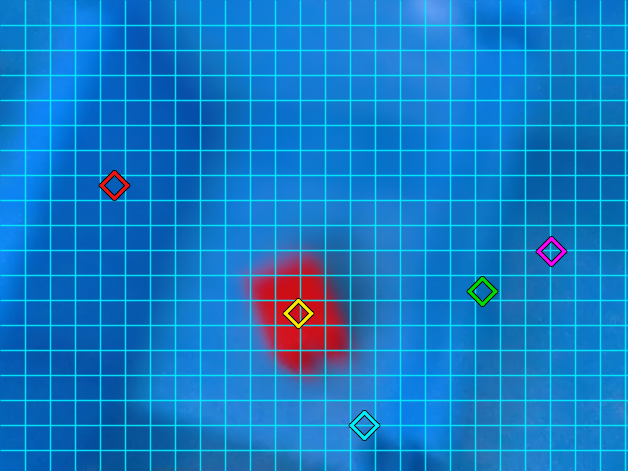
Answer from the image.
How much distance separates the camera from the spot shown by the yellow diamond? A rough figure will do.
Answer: approx. 279 mm
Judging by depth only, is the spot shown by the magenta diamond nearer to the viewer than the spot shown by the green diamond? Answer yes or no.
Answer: no
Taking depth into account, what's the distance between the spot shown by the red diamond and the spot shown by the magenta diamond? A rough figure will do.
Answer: approx. 188 mm
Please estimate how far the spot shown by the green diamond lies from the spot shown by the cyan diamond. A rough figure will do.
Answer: approx. 121 mm
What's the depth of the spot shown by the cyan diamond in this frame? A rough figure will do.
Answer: approx. 290 mm
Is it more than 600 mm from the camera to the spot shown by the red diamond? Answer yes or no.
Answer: no
